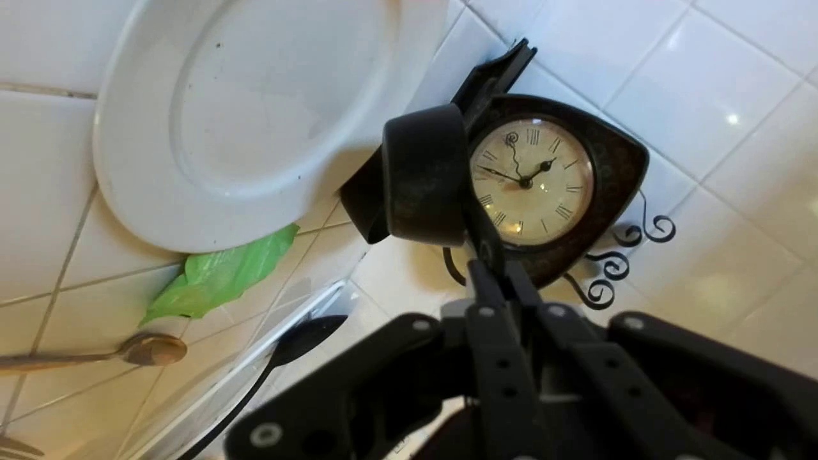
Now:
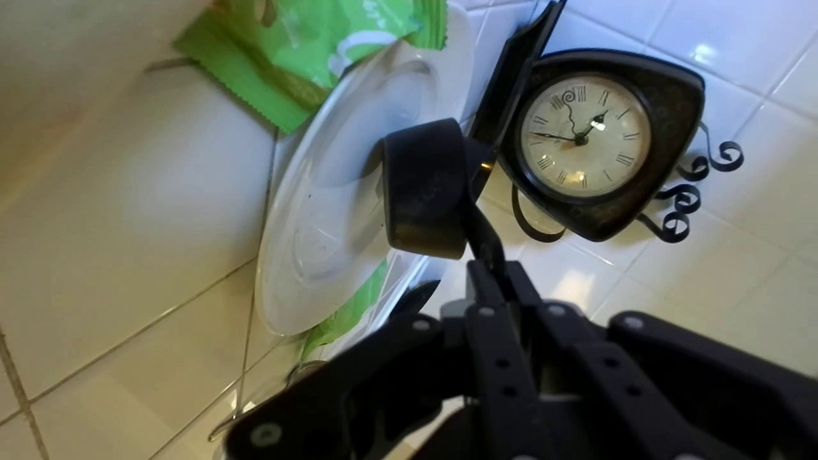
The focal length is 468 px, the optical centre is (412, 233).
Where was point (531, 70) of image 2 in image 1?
[491, 99]
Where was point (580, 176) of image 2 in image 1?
[517, 222]
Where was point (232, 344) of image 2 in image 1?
[54, 226]
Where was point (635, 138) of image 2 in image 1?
[577, 191]
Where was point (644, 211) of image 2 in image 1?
[572, 271]
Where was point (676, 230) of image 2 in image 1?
[600, 299]
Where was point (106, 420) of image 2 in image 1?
out of view
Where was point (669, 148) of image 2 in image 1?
[607, 209]
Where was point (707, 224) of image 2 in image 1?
[630, 299]
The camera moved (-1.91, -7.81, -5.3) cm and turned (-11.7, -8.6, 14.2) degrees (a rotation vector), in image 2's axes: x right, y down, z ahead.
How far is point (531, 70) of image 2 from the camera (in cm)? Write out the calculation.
In image 1: (491, 99)
Lens distortion: small
Corrected for the turn = (491, 99) rotated by (11.7, 8.6, -14.2) degrees = (523, -46)
Parallax in y = -46 − 70 = -116 px
Pixels from centre = -46 − 233 = -279 px
Depth = (focal length × move down − pixels from centre × move ahead) / parallax = (468 × (-7.81) − (-279) × (-5.3)) / (-116) = (-3655.08 − 1478.7) / (-116) = -5133.78 / (-116) = 44.3 cm
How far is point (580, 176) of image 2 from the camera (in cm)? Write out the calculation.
In image 1: (517, 222)
Lens distortion: small
Corrected for the turn = (517, 222) rotated by (11.7, 8.6, -14.2) degrees = (579, 85)
Parallax in y = 85 − 176 = -91 px
Pixels from centre = 85 − 233 = -148 px
Depth = (focal length × move down − pixels from centre × move ahead) / parallax = (468 × (-7.81) − (-148) × (-5.3)) / (-91) = (-3655.08 − 784.4) / (-91) = -4439.48 / (-91) = 48.8 cm
